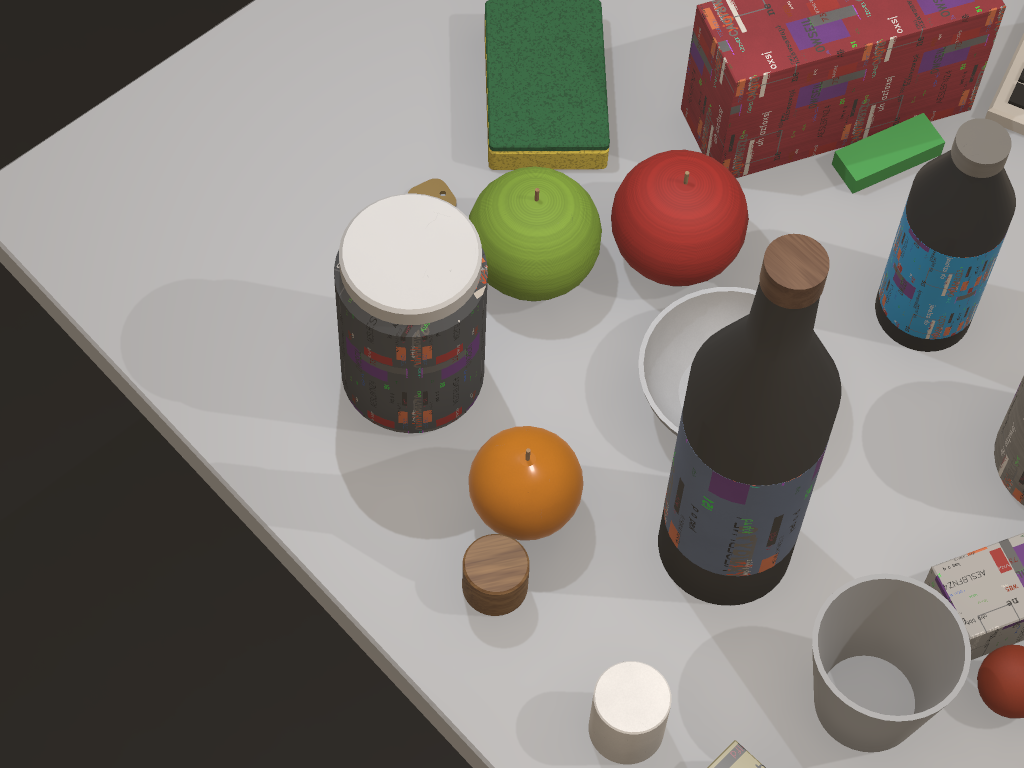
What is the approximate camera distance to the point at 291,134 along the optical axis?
4.711ft

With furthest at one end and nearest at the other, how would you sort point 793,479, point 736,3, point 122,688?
1. point 122,688
2. point 736,3
3. point 793,479

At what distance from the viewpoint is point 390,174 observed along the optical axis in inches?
56.04

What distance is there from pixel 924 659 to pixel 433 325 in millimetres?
320

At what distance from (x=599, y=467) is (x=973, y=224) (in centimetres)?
25.3

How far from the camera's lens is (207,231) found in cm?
139.9

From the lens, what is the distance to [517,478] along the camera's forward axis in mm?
1259

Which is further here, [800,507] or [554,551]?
[554,551]

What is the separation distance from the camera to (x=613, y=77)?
4.804 ft

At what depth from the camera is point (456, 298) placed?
1224mm

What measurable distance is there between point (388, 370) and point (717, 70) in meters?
0.28

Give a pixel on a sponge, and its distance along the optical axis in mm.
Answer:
(546, 84), 1427 mm

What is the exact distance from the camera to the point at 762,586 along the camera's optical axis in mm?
1276

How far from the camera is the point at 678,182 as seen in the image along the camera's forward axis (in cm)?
133.6

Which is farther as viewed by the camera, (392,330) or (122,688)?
(122,688)

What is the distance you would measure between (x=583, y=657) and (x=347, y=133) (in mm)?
378

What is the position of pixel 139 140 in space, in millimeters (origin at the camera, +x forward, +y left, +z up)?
(1430, 232, 151)

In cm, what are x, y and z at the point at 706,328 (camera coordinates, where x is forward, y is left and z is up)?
(136.0, -11.5, 3.3)

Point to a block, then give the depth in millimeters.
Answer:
[888,153], 1424 millimeters
